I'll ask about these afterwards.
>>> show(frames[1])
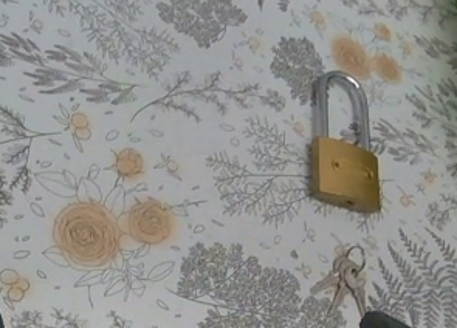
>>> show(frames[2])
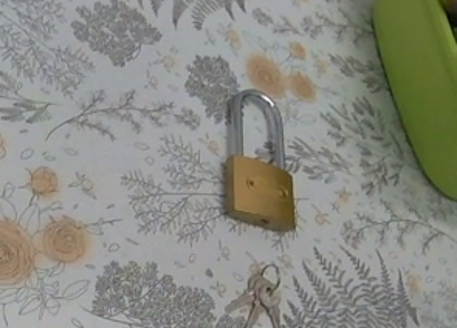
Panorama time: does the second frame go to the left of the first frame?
no

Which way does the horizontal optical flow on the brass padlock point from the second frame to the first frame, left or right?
right

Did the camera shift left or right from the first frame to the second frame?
right

